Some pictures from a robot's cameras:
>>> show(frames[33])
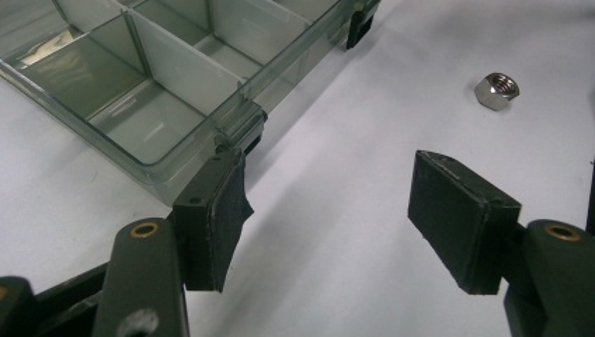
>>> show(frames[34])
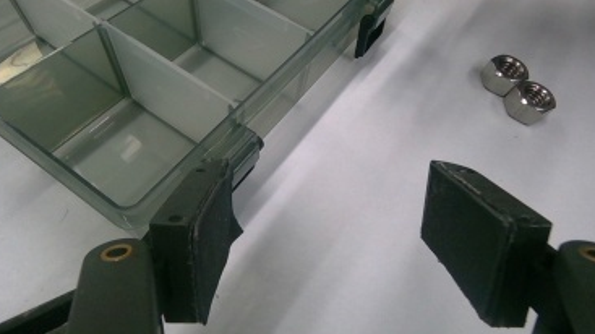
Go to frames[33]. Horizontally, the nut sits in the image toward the right.
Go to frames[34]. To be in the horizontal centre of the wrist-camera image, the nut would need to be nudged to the left.
